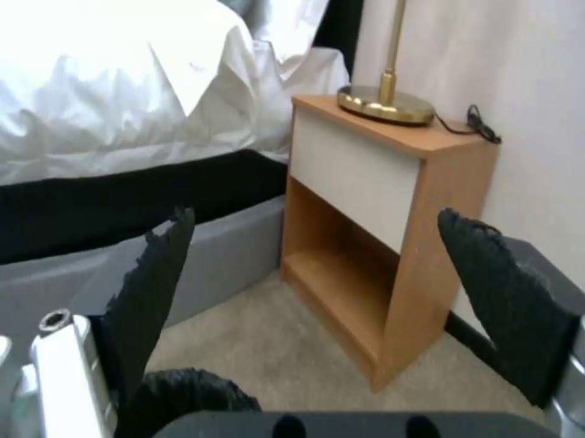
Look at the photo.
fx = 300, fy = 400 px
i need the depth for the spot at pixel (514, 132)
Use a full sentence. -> The z-distance from the camera to the spot at pixel (514, 132) is 67.7 centimetres.
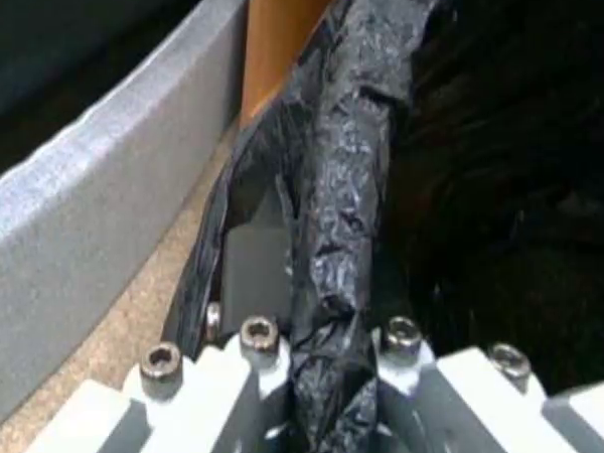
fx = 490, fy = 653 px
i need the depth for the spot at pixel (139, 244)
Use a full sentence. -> The z-distance from the camera to the spot at pixel (139, 244) is 58.4 centimetres.
